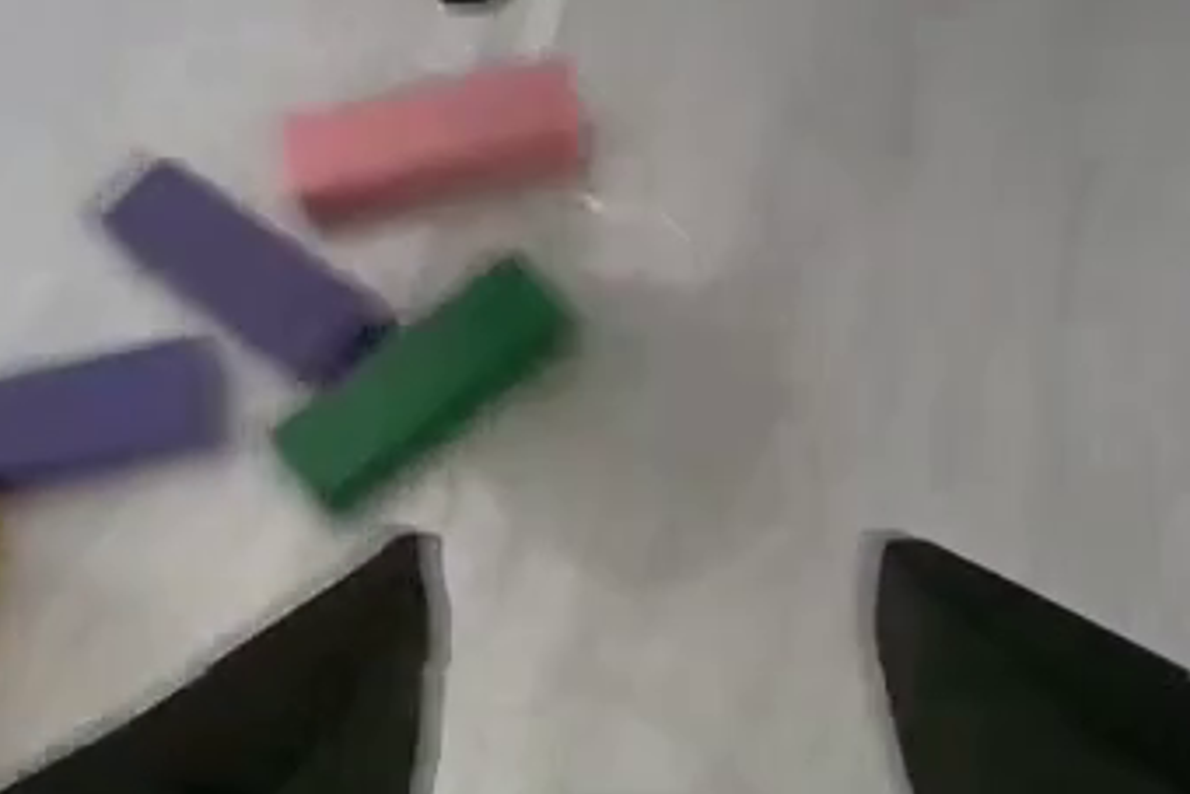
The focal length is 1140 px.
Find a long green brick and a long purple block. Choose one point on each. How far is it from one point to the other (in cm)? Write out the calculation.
Long green brick: at (439, 372), depth ≈ 26.3 cm
Long purple block: at (222, 257), depth ≈ 27.8 cm
Gap across the image ≈ 6.2 cm
Depth gap = 27.8 - 26.3 = 1.5 cm
Straight-line distance = sqrt(gap across the image^2 + depth gap^2) = sqrt(6.2^2 + 1.5^2) = 6.4 cm
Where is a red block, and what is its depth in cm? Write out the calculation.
Position in the image: (470, 134)
Opposite edges: (289, 170), (581, 114)
Size in pixels = sqrt((581 - 289)^2 + (170 - 114)^2) = 297 px
True size ≈ 7.5 cm
Depth = focal length * true size / size in pixels = 1140 * 7.5 / 297 = 28.8 cm
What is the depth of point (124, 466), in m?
0.275
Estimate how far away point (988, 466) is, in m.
0.261
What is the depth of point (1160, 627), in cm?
24.5
